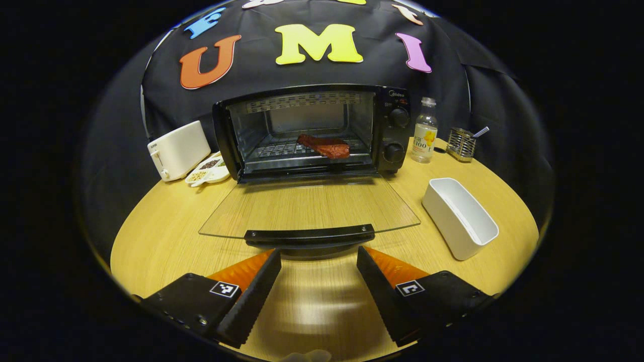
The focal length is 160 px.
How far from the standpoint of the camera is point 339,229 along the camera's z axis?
162 mm

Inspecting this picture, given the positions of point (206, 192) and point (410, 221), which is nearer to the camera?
point (410, 221)

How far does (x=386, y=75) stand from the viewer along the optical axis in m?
0.45

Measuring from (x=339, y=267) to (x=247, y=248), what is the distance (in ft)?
0.40

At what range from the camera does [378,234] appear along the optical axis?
0.19m

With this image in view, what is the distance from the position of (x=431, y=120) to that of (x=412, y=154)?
11.3 centimetres

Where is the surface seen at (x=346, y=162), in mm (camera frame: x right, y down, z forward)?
(46, -45, 279)

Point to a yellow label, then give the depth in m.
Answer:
(424, 131), 0.293 m

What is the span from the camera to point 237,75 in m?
0.39

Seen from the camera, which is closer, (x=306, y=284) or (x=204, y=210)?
(x=306, y=284)

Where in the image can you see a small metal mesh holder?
(461, 144)

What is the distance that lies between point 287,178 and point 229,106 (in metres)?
0.18

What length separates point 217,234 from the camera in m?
0.20

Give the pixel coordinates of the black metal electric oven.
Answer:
(312,130)

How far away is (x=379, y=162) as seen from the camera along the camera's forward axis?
0.27 metres

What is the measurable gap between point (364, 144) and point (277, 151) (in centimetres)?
18.4

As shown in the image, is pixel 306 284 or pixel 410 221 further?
pixel 410 221

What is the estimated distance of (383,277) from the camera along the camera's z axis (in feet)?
0.28

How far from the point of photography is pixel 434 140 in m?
0.30

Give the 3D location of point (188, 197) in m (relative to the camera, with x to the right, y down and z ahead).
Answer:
(-0.307, 0.035, 0.279)
